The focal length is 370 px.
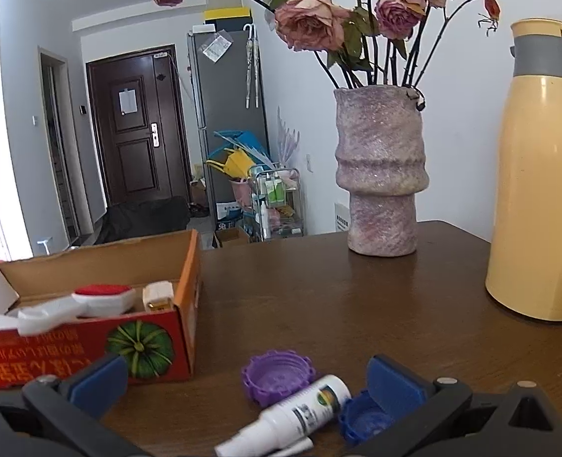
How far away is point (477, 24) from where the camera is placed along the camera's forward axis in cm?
55.5

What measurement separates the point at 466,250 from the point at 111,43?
4.802 m

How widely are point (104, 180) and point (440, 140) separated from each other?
4.468 metres

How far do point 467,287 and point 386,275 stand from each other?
0.350ft

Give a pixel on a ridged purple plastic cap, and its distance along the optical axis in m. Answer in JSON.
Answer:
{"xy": [277, 376], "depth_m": 0.261}

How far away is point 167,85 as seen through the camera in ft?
14.031

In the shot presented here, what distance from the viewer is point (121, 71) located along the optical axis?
4082 mm

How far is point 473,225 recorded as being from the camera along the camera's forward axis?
2.264ft

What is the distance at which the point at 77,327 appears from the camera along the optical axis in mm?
251

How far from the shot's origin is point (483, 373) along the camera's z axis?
0.844 ft

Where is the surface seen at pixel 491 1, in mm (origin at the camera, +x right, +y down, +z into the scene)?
(267, -290, 340)

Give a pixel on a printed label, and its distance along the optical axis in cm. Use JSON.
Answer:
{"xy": [290, 416], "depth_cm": 20.7}

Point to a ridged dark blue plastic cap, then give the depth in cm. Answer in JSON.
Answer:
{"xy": [364, 418], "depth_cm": 21.5}

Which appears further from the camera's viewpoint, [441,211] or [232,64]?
[232,64]

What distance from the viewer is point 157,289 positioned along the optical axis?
1.219ft

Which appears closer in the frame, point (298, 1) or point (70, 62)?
point (298, 1)

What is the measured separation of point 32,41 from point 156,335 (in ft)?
11.817

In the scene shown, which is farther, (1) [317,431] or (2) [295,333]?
(2) [295,333]

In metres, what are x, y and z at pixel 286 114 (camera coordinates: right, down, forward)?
(0.043, -0.704, 2.220)

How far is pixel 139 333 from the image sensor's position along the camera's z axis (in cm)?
26.2
